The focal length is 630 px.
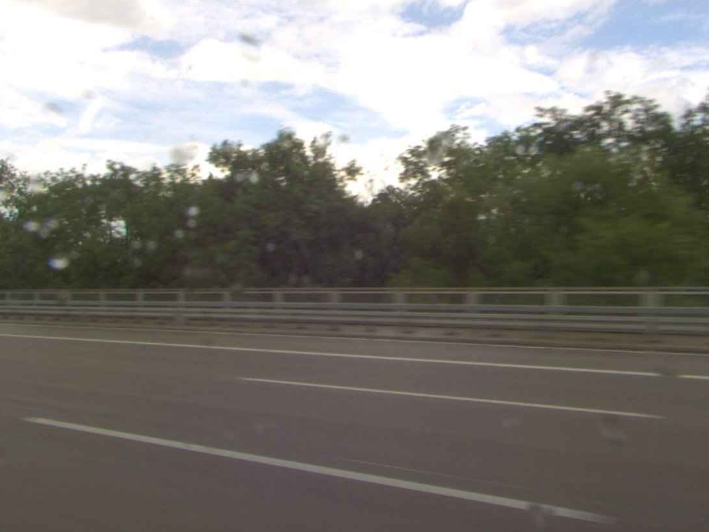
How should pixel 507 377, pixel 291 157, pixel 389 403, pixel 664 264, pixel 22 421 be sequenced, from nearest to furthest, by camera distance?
pixel 22 421 < pixel 389 403 < pixel 507 377 < pixel 664 264 < pixel 291 157

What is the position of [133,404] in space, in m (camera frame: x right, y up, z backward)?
(-2.86, -1.73, -8.10)

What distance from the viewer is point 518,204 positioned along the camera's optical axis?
1034 inches

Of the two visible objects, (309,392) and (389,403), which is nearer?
(389,403)

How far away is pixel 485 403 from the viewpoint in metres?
8.25

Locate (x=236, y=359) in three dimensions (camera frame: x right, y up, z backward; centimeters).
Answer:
(-253, -190, -1343)

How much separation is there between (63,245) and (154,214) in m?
5.85

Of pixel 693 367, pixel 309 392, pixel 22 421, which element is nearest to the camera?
pixel 22 421

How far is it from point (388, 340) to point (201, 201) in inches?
619

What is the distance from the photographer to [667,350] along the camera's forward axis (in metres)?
14.8

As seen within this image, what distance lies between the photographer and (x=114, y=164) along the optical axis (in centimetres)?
3485

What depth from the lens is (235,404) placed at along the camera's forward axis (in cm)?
814

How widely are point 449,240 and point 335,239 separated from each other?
6.72 metres

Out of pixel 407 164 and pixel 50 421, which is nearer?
pixel 50 421

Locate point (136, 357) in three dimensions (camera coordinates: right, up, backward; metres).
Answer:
(-4.68, -1.90, -13.47)

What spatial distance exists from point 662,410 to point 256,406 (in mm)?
5075

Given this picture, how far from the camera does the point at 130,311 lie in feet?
81.8

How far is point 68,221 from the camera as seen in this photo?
1302 inches

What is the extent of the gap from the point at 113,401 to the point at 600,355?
33.8ft

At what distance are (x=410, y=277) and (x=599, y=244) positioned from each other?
46.8 ft

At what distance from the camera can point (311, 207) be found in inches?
1329

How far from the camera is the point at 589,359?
13.2m
